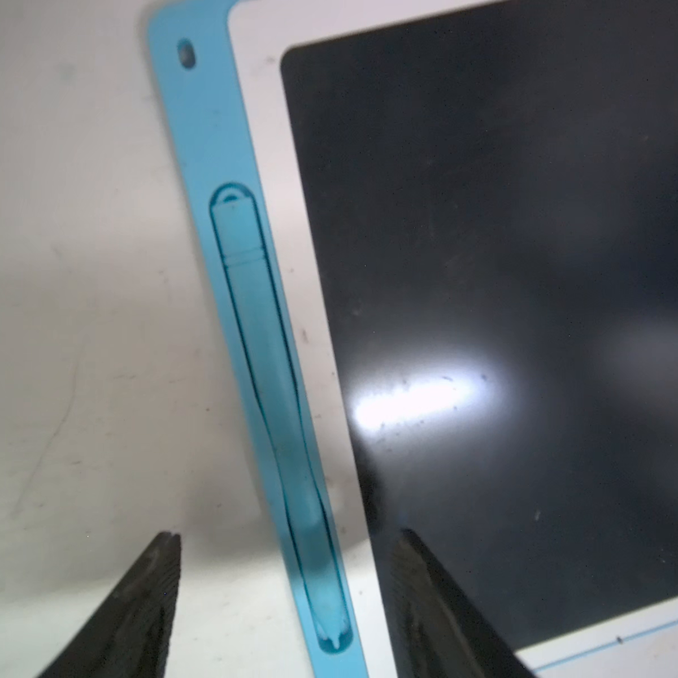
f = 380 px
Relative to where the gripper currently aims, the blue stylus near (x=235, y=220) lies zero inches to the left and three inches up.
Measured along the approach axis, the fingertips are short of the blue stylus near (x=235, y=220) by one inch.
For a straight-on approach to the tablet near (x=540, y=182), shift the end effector two inches to the right and three inches up.
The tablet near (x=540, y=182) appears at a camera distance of four inches.
